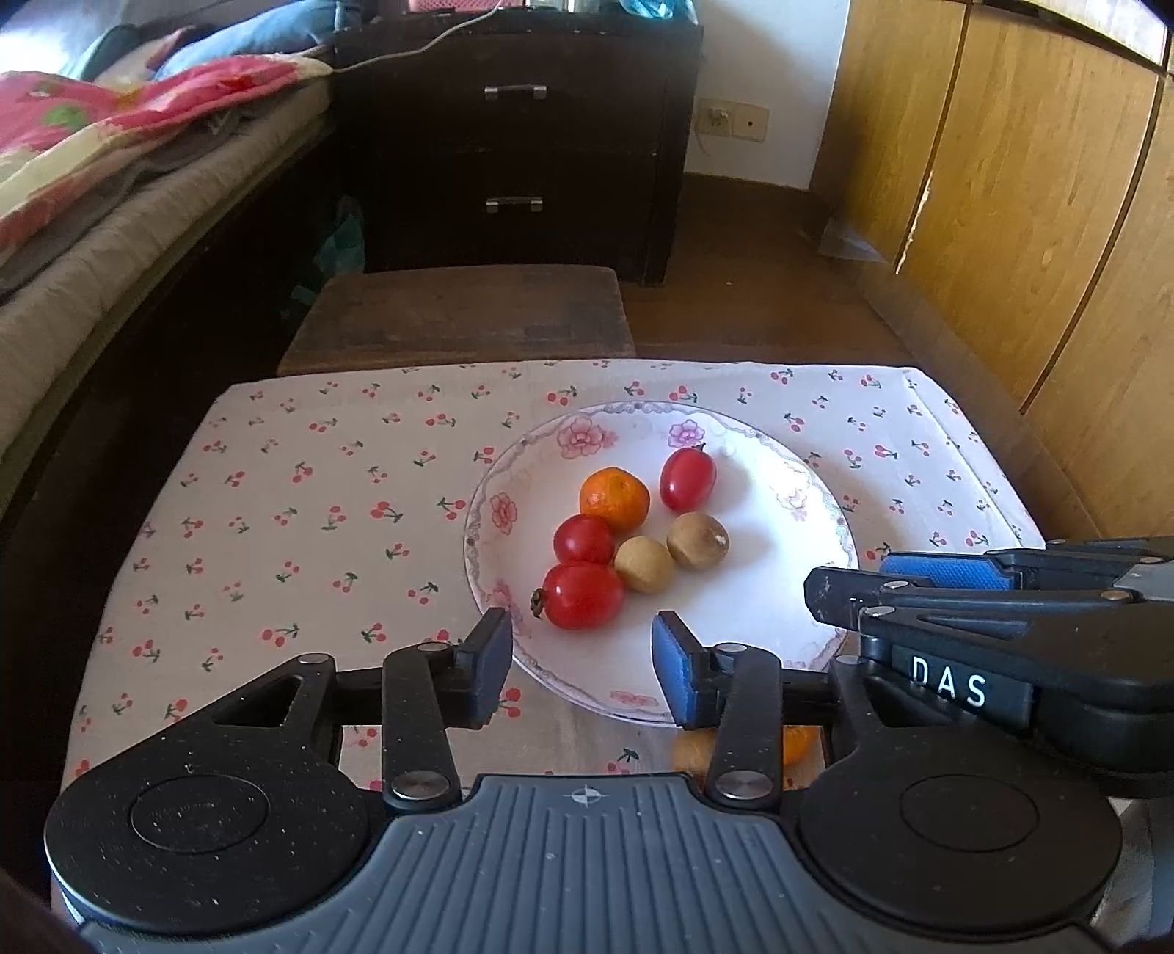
[request] Toward the tangerine @ column 613, row 494: must the cherry-print cloth @ column 307, row 521 shift left or right in the frame?
1: right
2: left
[reply] 1
[request] Consider the cherry-print cloth @ column 307, row 521. Is the wooden stool @ column 486, row 312 to its right or its left in the image?
1: left
2: right
[reply] 2
[request] As the image shows it, is the round red tomato @ column 580, row 594 left or right of the cherry-print cloth @ column 307, row 521?
1: right
2: left
[reply] 1
[request] To bring the flowered plate @ column 780, row 514 to the round red tomato @ column 580, row 594, should the robot move it toward the left or the right side of the image?
1: right
2: left
[reply] 2
[request] If someone slid the tangerine @ column 613, row 494 over to the wooden stool @ column 486, row 312, would it travel up or down in the frame?
1: up
2: down
[reply] 1
